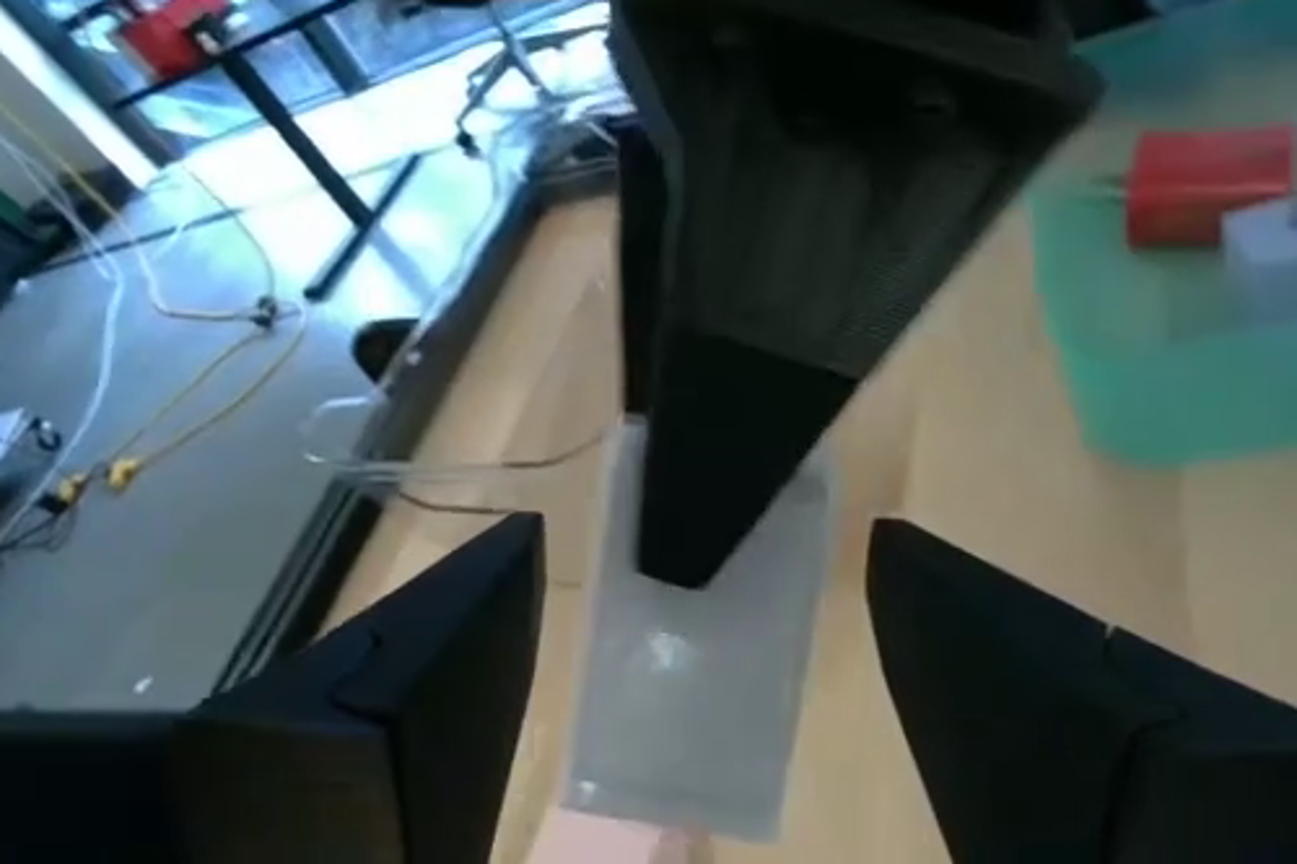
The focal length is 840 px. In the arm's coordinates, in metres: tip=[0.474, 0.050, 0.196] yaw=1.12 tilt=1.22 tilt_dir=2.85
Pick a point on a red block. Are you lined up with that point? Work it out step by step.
Red block: pixel (1202, 172)
Spot straight below the gripper: (751, 630)
Offset right in the picture ≈ 0.178 m
Offset up in the picture ≈ 0.246 m
Picture right, in the arm's axes = (cos(yaw), sin(yaw)) = (cos(1.12), sin(1.12)) = (0.436, 0.900)
Picture up, in the arm's axes = (-sin(yaw), cos(yaw)) = (-0.900, 0.436)
Move = offset right × picture right + offset up × picture up = 0.178 × (0.436, 0.900) + 0.246 × (-0.900, 0.436) = (-0.144, 0.267) m
Target = tip + move = (0.474, 0.050) + (-0.144, 0.267) = (0.330, 0.317) m
Length of the move = √((-0.144)² + 0.267²) = 0.303 m
Lined up (within 0.02 m)? 0.303 ≥ 0.02, so no
